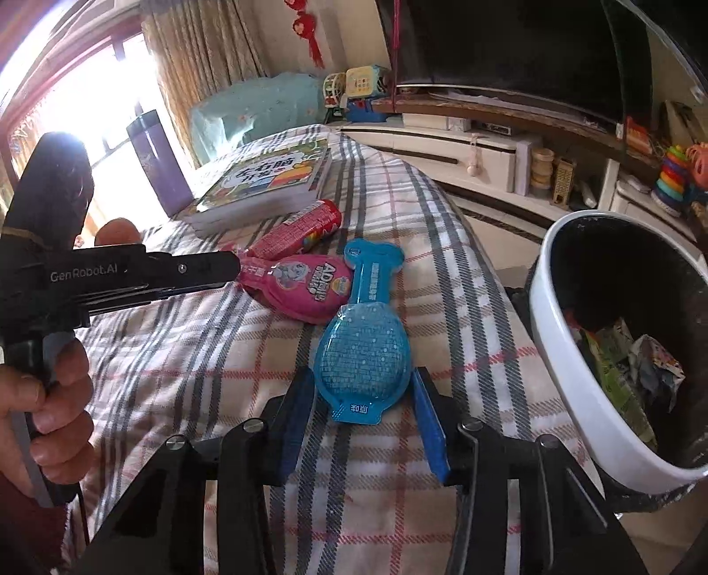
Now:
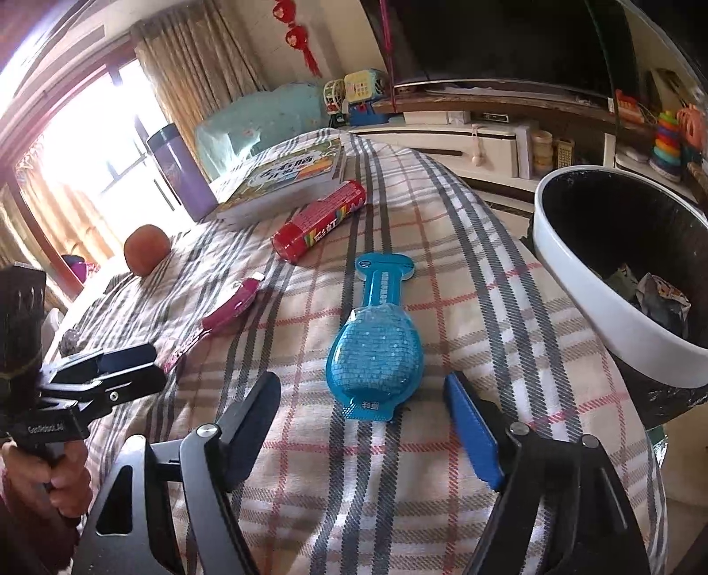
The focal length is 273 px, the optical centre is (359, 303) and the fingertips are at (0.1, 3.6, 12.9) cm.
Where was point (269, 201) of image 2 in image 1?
[238, 210]
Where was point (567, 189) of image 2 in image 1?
[578, 234]
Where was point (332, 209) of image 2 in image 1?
[299, 236]
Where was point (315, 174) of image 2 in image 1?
[290, 184]
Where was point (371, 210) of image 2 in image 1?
[345, 237]
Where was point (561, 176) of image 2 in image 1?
[573, 221]
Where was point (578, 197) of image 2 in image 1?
[586, 241]
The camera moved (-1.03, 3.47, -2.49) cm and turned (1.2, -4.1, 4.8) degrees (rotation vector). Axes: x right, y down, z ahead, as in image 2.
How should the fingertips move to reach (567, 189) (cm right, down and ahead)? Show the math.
Match in image 1: (578, 234)
Lens distortion: too large to triangulate
Estimated depth ≈ 15.6 cm
Right of the camera ≈ 16.6 cm
Down from the camera ≈ -9.0 cm
Offset = (right, down, depth) − fingertips = (16.6, -9.0, 15.6) − (0.1, 3.6, 12.9) = (16.5, -12.6, 2.7) cm
Between the fingers? no
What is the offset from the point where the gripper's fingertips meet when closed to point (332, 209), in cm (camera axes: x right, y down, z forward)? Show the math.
Match in image 1: (299, 236)
Lens distortion: small
Without the rotation = (299, 236) rotated by (-1.2, 4.1, -4.8) degrees = (314, 247)
Disparity in y = 247 − 209 = 38 px
Pixels from centre = 247 − 303 = -56 px
Depth = (focal length × move down − pixels from centre × move ahead) ÷ disparity = (273 × 3.47 − (-56) × (-2.49)) ÷ 38 = (947.31 − 139.44) ÷ 38 = 807.87 ÷ 38 = 21.3 cm
Right of the camera ≈ -2.2 cm
Down from the camera ≈ -7.6 cm
Offset = (right, down, depth) − fingertips = (-2.2, -7.6, 21.3) − (0.1, 3.6, 12.9) = (-2.3, -11.2, 8.4) cm
Between the fingers? no
